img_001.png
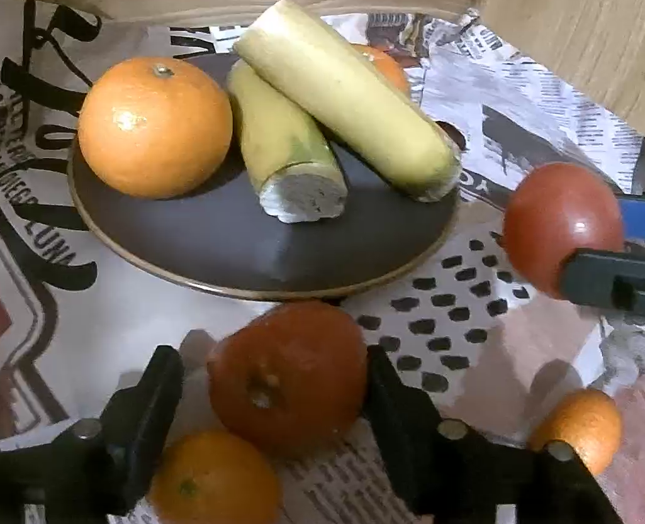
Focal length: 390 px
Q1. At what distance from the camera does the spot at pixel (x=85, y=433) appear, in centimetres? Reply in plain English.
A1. It's about 6.6 centimeters away.

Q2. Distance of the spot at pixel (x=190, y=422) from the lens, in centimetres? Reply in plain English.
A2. Close to 11.2 centimeters.

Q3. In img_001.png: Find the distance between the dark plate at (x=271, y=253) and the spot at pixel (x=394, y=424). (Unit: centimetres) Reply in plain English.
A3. They're about 8.6 centimeters apart.

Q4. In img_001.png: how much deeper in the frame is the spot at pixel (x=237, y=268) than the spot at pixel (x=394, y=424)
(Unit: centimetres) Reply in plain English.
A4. The gap is 5.2 centimeters.

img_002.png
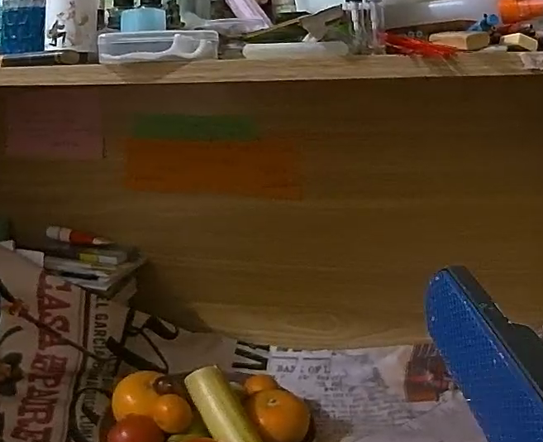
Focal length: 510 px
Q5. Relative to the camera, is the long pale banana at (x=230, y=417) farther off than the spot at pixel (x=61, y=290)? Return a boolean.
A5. false

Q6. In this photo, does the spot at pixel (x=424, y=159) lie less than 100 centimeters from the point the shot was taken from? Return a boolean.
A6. true

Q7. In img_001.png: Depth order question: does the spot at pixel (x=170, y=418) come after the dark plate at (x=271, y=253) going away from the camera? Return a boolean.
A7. false

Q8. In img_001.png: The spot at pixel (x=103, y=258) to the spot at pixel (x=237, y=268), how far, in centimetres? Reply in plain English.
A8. ~6.0 centimeters

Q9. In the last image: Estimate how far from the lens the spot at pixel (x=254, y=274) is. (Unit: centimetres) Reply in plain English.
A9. Estimated at 59.9 centimeters.

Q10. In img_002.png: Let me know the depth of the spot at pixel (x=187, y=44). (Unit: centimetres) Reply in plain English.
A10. Close to 32.7 centimeters.

